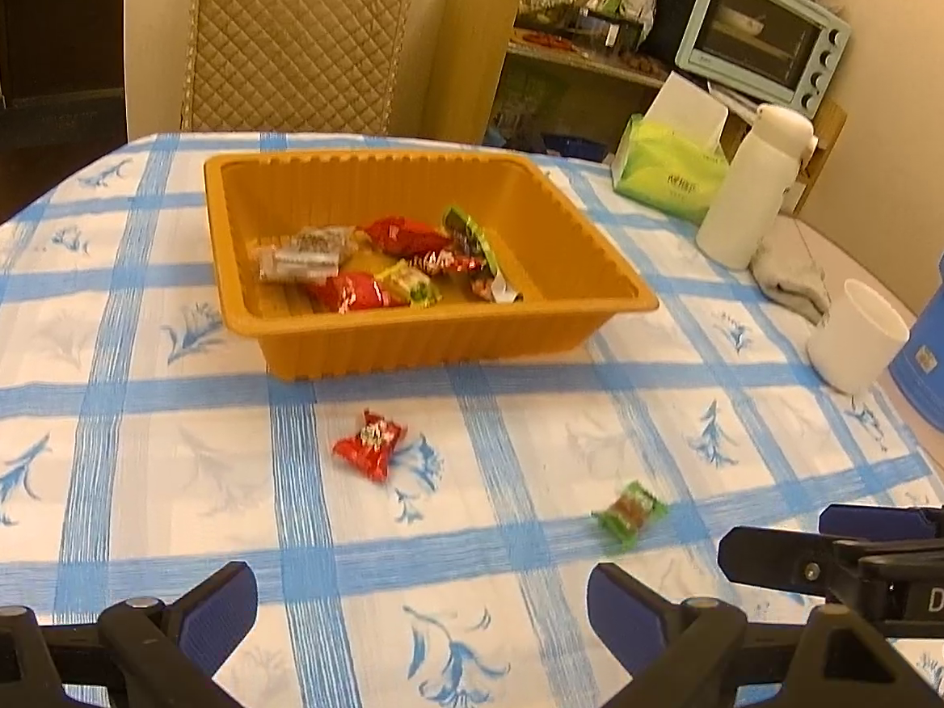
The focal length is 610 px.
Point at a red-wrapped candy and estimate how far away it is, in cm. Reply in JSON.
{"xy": [368, 450], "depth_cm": 32.0}
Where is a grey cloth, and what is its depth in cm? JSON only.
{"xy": [790, 279], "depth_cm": 54.2}
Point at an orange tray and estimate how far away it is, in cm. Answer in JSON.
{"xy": [552, 254], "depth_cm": 45.5}
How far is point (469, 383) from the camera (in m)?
0.386
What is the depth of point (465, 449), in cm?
34.9
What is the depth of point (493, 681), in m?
0.261
